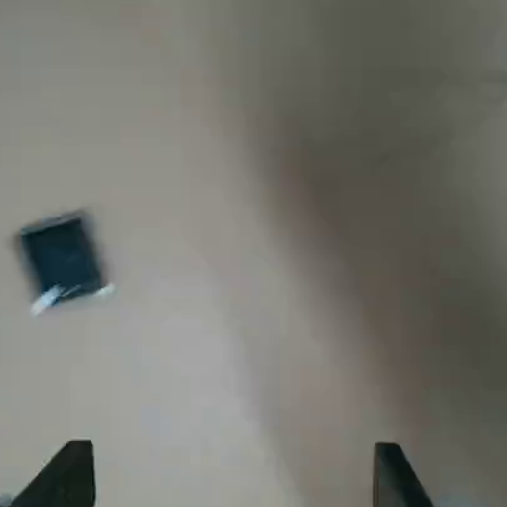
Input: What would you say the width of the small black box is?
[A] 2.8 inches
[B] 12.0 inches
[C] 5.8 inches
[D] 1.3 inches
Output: [A] 2.8 inches
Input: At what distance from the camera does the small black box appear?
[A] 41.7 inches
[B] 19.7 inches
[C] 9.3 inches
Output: [B] 19.7 inches
